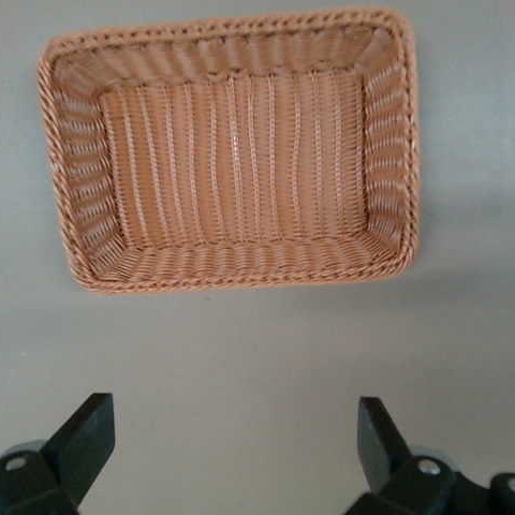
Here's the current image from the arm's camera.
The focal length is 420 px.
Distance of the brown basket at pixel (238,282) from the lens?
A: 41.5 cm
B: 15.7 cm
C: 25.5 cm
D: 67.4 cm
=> A
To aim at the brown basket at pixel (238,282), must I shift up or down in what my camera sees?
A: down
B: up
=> B
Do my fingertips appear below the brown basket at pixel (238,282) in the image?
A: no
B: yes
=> B
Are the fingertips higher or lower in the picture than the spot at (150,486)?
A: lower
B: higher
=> B
